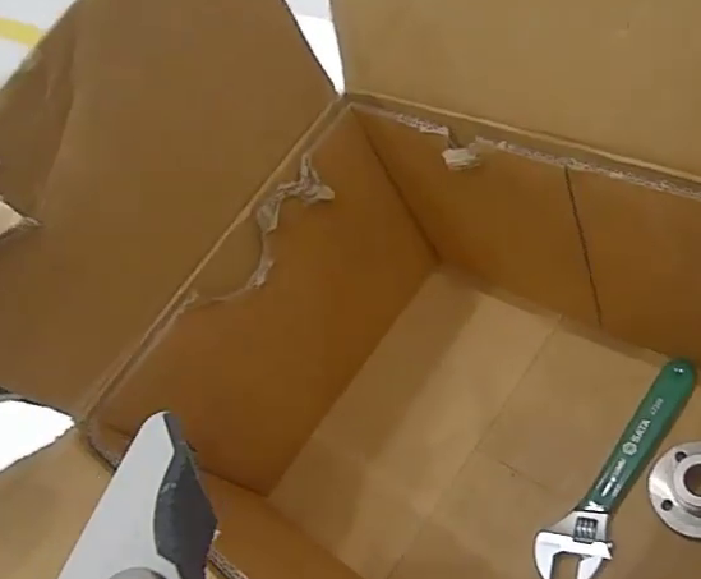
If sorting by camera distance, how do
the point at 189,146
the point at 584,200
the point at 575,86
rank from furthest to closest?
the point at 189,146
the point at 584,200
the point at 575,86

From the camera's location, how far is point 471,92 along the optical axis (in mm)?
296

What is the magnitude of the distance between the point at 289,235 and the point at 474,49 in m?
0.150

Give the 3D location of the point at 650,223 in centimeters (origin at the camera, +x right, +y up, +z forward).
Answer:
(13.2, 3.2, 26.5)

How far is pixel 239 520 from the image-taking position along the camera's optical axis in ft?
1.084

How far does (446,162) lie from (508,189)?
0.039 metres

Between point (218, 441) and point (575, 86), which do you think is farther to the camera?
point (218, 441)

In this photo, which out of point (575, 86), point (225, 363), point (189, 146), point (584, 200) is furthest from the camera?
point (225, 363)

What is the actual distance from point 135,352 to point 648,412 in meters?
0.285

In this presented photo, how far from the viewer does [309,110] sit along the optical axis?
1.185 ft

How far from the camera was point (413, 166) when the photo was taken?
376 mm

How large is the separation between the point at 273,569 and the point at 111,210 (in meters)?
0.180

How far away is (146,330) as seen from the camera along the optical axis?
0.339 metres

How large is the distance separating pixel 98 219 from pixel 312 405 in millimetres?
184

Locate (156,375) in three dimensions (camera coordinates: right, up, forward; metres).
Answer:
(-0.103, -0.047, 0.346)

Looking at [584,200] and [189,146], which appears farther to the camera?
[189,146]

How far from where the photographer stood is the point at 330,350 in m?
0.429

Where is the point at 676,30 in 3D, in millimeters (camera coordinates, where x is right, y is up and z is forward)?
(111, 92, 209)

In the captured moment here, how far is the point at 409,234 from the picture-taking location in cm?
44.0

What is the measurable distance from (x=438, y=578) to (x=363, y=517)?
0.225 ft

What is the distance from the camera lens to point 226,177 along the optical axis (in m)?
0.344

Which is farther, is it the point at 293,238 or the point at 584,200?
the point at 293,238

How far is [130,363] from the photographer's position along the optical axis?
13.29 inches
